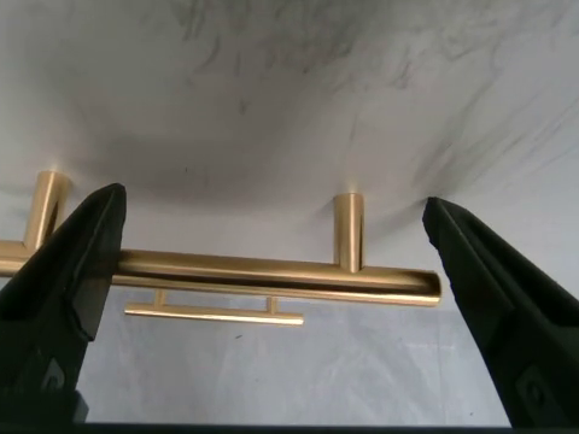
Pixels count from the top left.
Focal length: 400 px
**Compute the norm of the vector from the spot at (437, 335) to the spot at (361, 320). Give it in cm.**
11 centimeters

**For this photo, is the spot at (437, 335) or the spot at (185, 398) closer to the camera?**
The spot at (185, 398)

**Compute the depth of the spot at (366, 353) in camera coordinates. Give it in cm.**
53 centimeters

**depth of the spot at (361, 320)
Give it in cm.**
55 centimeters

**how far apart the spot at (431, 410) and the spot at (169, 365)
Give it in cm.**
34 centimeters

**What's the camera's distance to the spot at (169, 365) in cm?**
49 centimeters

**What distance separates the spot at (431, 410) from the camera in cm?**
53 centimeters

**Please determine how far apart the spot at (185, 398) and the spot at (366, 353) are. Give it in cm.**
24 centimeters

